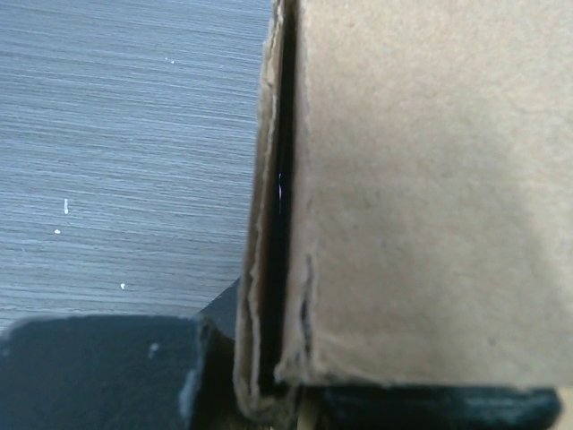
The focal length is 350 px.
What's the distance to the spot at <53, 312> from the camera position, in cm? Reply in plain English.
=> 19.4 centimetres, roughly.
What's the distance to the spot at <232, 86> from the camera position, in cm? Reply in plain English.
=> 28.2 centimetres, roughly.
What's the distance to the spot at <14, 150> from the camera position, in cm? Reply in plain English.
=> 23.5 centimetres, roughly.
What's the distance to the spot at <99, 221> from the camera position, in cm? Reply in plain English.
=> 22.0 centimetres, roughly.
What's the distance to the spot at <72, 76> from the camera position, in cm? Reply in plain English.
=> 26.8 centimetres, roughly.
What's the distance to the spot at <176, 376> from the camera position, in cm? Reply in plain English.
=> 3.0 centimetres, roughly.
